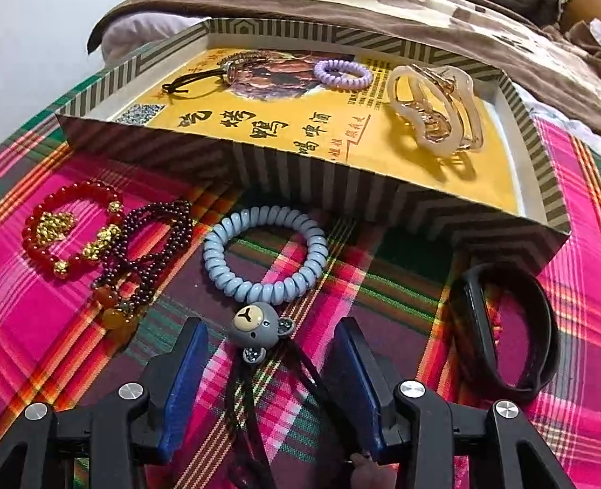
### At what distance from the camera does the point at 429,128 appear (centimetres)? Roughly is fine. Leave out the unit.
20

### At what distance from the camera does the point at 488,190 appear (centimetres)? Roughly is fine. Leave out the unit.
18

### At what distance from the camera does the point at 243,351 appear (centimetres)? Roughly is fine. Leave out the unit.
12

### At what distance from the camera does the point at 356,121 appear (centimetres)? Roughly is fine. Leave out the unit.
22

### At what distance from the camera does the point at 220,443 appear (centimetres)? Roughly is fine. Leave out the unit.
10

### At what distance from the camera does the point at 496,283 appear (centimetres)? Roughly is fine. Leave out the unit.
14

